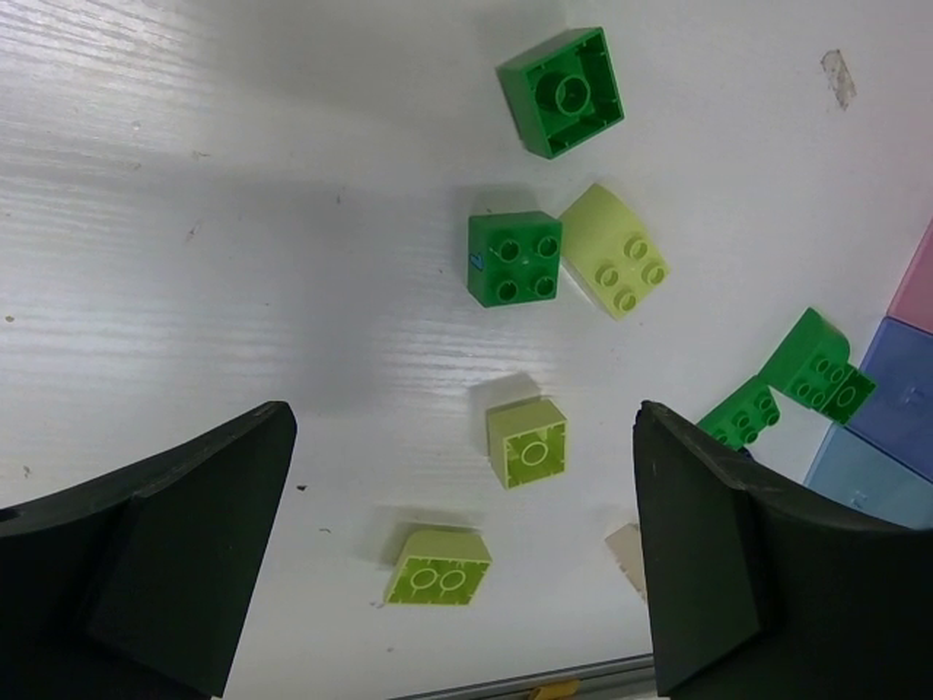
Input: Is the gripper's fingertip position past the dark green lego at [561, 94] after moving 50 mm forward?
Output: No.
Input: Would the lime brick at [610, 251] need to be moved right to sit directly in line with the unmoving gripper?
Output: No.
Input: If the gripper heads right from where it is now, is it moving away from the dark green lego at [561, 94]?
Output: No.
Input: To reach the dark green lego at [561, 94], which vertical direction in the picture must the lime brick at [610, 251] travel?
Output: Up.
